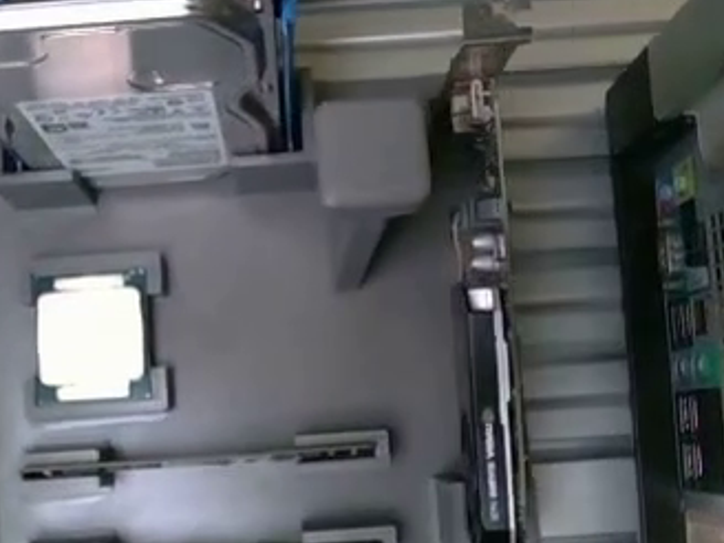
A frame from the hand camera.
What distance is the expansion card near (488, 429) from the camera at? The expansion card near (488, 429) sits about 11.1 inches away.
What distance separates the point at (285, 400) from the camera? 13.8 inches.
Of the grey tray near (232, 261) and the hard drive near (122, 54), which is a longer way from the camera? It would be the grey tray.
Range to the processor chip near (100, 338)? Looks like 13.3 inches.
